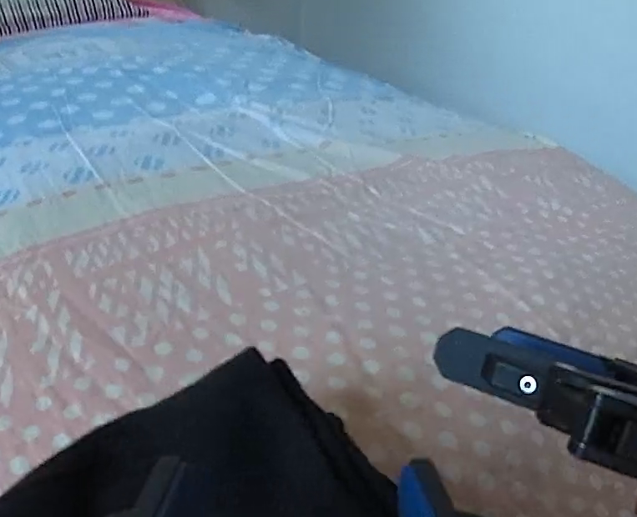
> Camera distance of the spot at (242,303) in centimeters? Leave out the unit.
31.7
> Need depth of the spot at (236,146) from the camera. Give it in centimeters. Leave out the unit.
54.7
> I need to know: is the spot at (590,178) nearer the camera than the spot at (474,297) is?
no
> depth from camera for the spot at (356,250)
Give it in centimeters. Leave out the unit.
39.0
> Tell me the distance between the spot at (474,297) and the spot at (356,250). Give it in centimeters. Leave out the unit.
9.6
